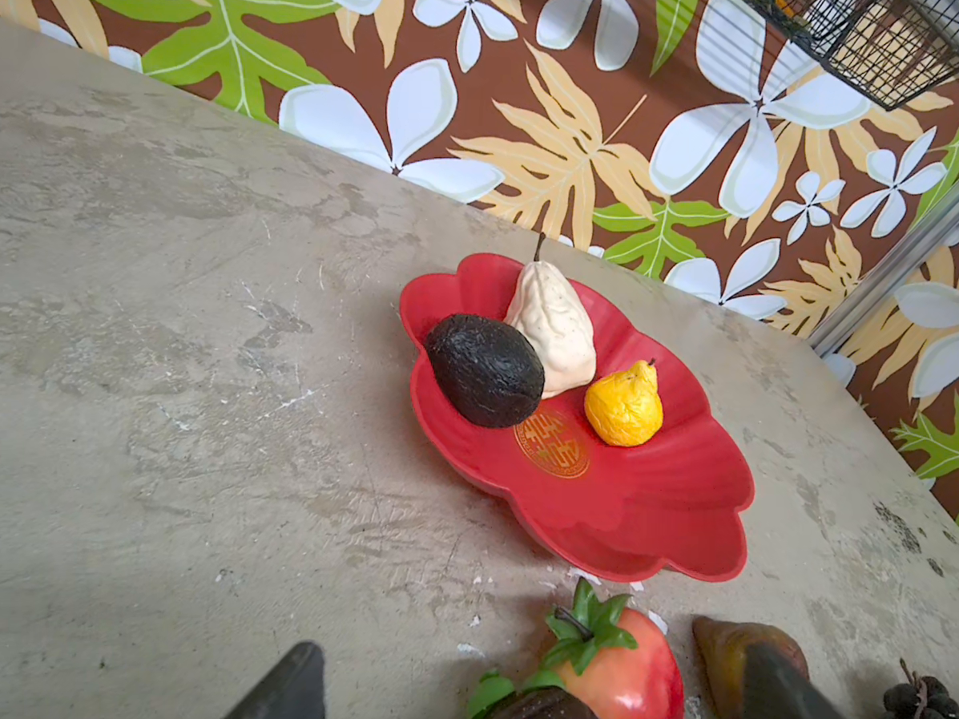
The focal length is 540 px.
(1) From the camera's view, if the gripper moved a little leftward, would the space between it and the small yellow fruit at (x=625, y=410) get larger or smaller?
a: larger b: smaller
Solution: a
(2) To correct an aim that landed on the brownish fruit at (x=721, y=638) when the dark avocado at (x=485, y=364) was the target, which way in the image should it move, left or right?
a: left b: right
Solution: a
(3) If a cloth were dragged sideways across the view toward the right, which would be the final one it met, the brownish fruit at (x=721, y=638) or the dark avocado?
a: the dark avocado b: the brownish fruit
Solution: b
